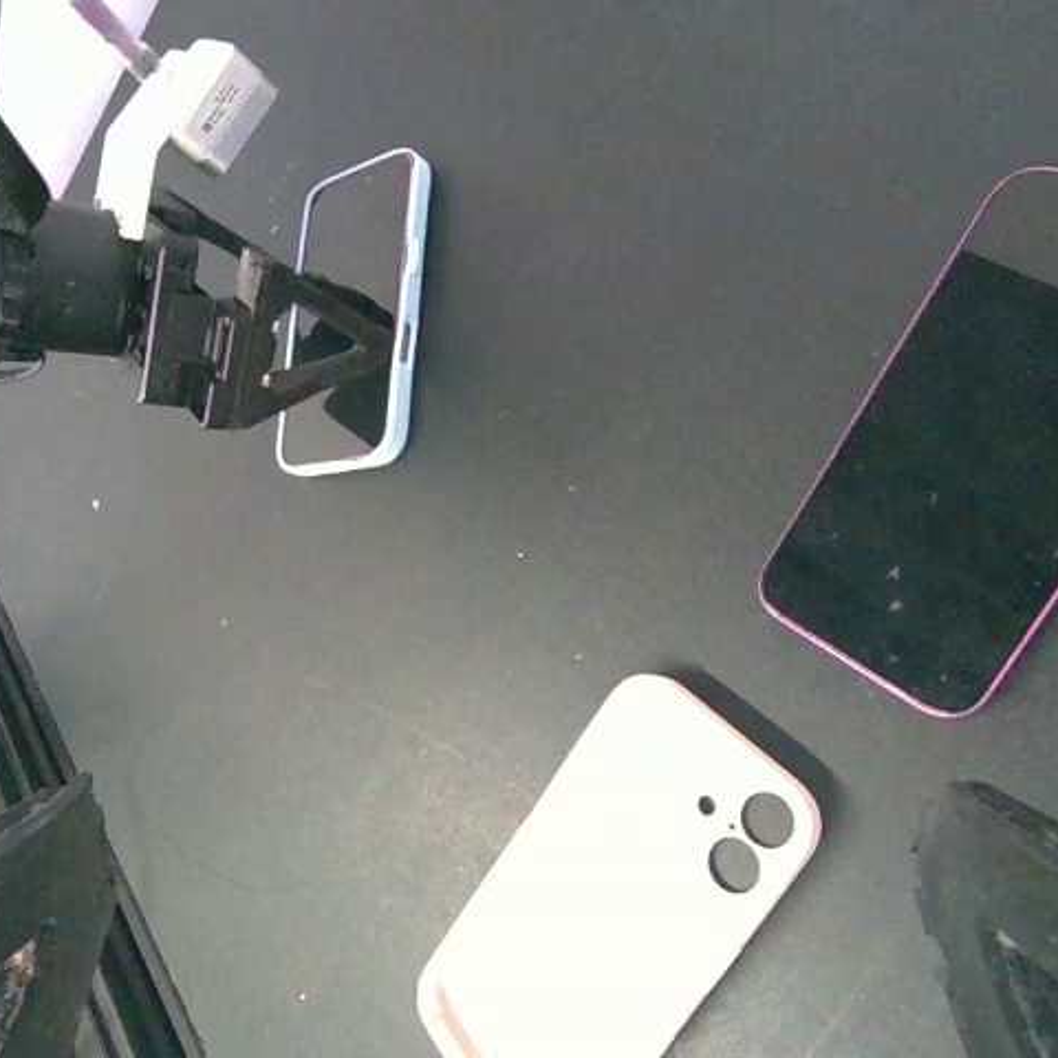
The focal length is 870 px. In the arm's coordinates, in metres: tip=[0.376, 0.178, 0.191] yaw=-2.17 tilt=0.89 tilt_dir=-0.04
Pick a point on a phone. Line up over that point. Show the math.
Phone: at (1043, 373)
Going straight down, the gripper lands at: (874, 790)
Error right in the image ~ 0.057 m
Error up in the image ~ 0.109 m
Image right, in the arm's axes = (cos(yaw), sin(yaw)) = (cos(-2.17), sin(-2.17)) = (-0.564, -0.826)
Image up, in the arm's axes = (-sin(yaw), cos(yaw)) = (0.826, -0.564)
Move = error right * image right + error up * image up = 0.057 * (-0.564, -0.826) + 0.109 * (0.826, -0.564) = (0.058, -0.109) m
Goal = tip + move = (0.376, 0.178) + (0.058, -0.109) = (0.434, 0.069) m
Distance to move = sqrt(0.058**2 + (-0.109)**2) = 0.123 m
Lined up before moving (within 0.02 m)? 0.123 >= 0.02, so no
